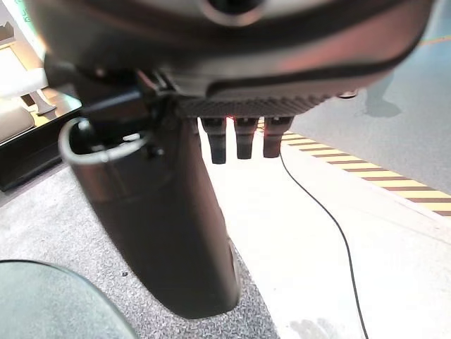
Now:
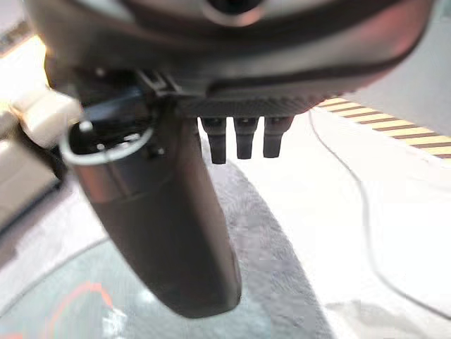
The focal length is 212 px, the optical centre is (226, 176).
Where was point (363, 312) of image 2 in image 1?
out of view
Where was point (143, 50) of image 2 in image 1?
on the gripper
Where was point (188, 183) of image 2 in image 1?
on the gripper
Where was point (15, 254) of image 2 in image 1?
out of view
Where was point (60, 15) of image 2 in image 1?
on the gripper
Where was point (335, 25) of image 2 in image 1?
on the gripper
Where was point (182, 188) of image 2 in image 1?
on the gripper
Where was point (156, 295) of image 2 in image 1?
on the gripper
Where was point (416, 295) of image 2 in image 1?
out of view
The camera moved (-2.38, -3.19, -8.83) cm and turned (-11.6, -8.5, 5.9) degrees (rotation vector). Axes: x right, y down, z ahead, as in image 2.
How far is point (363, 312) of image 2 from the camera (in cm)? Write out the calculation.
Same point in image 1: out of view, so can't triangulate
Depth ≈ 35.8 cm
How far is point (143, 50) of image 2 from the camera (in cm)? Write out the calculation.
Same point in image 1: it moves with the camera, so can't triangulate
Depth ≈ 4.4 cm
